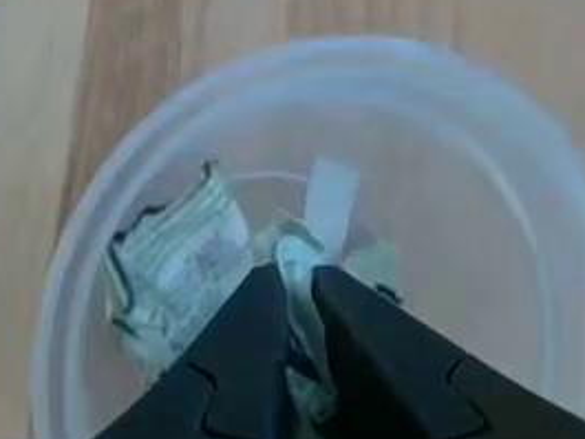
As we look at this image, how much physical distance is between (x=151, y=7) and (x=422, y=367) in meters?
0.109

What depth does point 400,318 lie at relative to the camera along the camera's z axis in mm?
88

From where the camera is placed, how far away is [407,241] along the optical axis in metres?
0.164

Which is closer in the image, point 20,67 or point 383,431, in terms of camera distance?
point 383,431

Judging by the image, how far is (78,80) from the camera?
0.486 ft

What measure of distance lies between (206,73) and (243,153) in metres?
0.021

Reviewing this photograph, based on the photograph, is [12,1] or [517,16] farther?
[517,16]

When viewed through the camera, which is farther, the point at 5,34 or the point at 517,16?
the point at 517,16

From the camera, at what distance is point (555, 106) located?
0.628ft

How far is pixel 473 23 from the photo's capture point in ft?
0.600

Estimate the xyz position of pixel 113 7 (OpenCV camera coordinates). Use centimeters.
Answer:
(-3.9, -4.6, 15.1)

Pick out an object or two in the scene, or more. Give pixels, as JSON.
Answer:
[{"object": "cup", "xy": [517, 234]}, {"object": "sachet", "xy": [305, 296]}]

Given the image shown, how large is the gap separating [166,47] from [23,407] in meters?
0.082

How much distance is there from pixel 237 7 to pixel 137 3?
0.023 meters

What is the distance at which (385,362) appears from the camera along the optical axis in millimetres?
76

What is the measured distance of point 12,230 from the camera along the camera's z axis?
0.472ft

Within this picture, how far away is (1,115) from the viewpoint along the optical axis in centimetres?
14.3

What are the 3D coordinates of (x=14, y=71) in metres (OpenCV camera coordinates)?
(-0.059, -0.031, 0.144)
